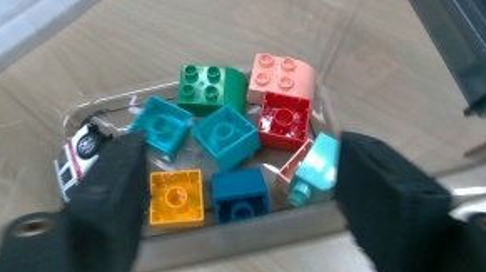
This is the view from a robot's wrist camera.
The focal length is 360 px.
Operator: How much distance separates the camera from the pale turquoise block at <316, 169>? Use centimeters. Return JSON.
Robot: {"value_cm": 19.3}
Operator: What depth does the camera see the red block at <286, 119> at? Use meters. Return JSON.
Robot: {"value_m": 0.245}
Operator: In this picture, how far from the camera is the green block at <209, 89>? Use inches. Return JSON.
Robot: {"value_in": 9.9}
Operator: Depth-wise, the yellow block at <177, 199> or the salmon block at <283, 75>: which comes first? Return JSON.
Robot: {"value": "yellow block"}
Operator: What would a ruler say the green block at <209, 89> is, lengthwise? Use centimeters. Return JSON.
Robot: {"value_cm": 4.7}
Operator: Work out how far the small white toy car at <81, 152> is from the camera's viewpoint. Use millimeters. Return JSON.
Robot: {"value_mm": 215}
